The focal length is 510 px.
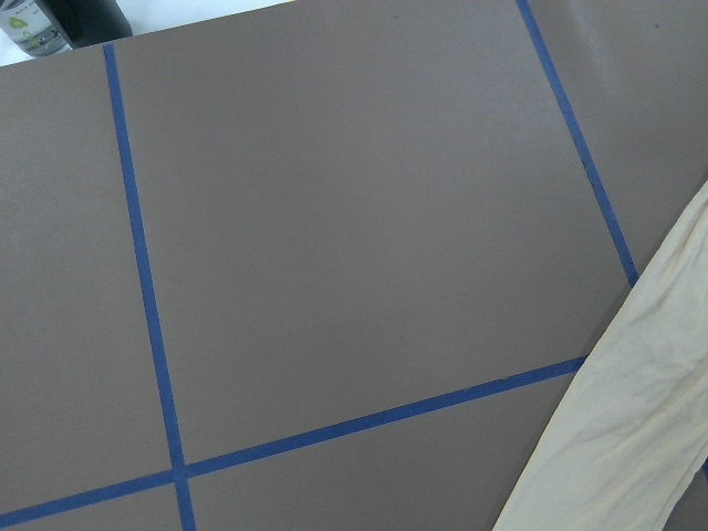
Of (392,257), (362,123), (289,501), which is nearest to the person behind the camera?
(289,501)

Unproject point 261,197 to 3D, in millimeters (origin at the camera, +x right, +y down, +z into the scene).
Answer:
(-82, -62, 452)

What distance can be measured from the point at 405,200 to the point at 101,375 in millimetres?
291

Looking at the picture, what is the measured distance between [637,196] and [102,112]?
48.8 cm

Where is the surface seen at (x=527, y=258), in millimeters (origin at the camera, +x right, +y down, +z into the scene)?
(148, -9, 441)

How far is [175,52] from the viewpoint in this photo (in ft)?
1.59

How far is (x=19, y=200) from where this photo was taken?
0.45 m

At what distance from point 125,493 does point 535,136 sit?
0.46m

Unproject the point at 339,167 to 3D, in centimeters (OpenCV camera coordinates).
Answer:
(-1.4, -9.0, 45.9)

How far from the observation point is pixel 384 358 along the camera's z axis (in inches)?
16.49

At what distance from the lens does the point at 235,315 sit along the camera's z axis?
42.6 cm

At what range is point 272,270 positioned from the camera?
0.44 meters

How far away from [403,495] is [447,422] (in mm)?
65

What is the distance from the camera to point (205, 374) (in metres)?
0.41

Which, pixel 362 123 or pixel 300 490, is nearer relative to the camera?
pixel 300 490

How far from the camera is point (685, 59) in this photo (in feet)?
1.60

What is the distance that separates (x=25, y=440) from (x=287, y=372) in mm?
210

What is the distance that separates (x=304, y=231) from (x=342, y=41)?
193mm

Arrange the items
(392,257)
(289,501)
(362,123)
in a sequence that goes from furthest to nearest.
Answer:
(362,123) > (392,257) > (289,501)

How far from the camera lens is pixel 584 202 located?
453 millimetres

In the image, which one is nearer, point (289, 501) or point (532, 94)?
point (289, 501)

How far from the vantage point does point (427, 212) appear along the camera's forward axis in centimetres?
44.9

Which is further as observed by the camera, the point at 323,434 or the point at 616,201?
the point at 616,201
